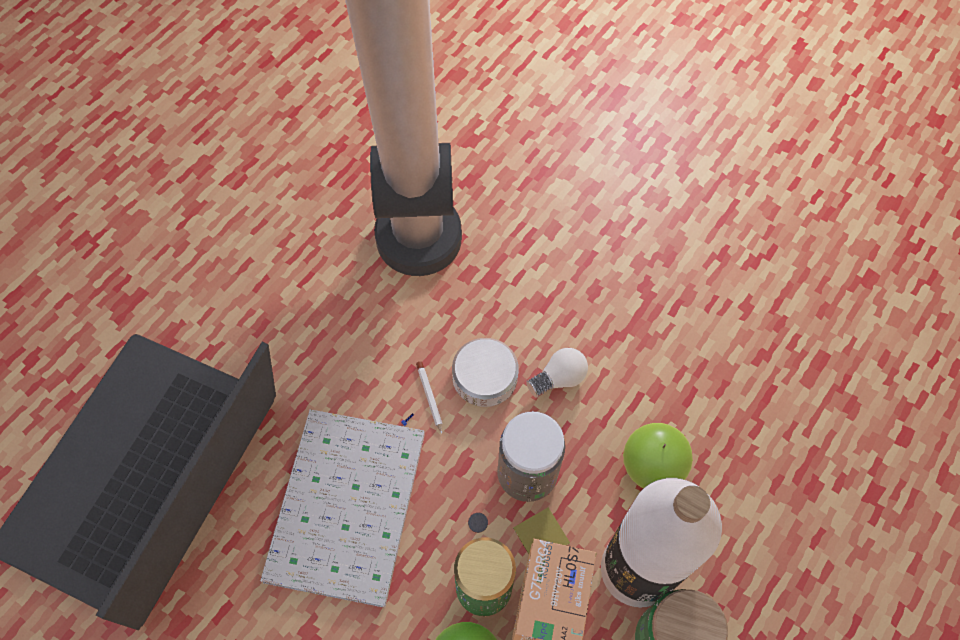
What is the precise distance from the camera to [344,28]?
1.465 meters

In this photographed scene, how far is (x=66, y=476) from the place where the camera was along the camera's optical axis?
3.726 ft

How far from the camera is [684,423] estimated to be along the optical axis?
1183mm

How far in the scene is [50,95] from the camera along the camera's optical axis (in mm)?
1404

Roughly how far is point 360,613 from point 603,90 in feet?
2.740

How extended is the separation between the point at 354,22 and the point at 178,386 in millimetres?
598

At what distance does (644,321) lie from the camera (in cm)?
124.5

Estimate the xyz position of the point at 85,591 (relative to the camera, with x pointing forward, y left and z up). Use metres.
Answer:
(1.077, 0.458, -0.315)

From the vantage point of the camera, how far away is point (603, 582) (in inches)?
43.15

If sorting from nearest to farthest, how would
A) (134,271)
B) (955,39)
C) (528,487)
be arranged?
(528,487) → (134,271) → (955,39)

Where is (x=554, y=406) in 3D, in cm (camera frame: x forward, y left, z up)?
(119.2, -9.6, -11.1)

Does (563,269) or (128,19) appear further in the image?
(128,19)

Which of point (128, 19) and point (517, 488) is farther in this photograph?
point (128, 19)

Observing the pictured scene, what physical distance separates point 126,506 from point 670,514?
0.662m

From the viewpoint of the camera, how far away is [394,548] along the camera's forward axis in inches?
43.21

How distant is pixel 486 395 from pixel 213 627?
1.376ft

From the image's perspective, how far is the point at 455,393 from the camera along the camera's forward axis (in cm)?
119.9
